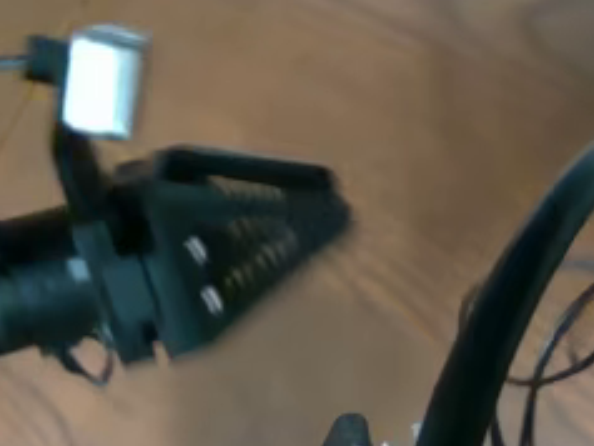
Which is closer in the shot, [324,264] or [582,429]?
[582,429]

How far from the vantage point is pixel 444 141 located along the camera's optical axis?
60.8cm

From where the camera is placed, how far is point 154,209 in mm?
308

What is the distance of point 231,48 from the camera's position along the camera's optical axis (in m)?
0.804

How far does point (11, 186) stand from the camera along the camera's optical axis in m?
0.971

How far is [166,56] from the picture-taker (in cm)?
86.9

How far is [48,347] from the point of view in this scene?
0.346 meters

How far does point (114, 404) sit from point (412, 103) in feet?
1.220

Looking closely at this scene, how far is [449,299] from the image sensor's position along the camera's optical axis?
1.845 feet

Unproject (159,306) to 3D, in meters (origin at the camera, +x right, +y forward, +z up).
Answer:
(-0.050, 0.312, -0.031)

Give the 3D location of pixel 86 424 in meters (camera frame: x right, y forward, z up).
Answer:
(-0.185, 0.760, -0.179)

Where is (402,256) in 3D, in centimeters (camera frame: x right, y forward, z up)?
(7.9, 60.0, -2.5)

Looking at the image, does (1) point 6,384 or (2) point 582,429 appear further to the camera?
(1) point 6,384

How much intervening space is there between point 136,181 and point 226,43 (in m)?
0.508

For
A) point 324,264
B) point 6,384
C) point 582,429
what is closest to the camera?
point 582,429

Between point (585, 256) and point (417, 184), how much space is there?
14.8cm

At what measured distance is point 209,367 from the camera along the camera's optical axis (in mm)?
688

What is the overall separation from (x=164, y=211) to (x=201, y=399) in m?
0.404

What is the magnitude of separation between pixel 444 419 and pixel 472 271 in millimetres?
489

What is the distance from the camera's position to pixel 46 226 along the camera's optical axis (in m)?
0.342

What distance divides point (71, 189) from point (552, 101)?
36.7cm

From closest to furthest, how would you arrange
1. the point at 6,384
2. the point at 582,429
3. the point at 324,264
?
the point at 582,429 → the point at 324,264 → the point at 6,384
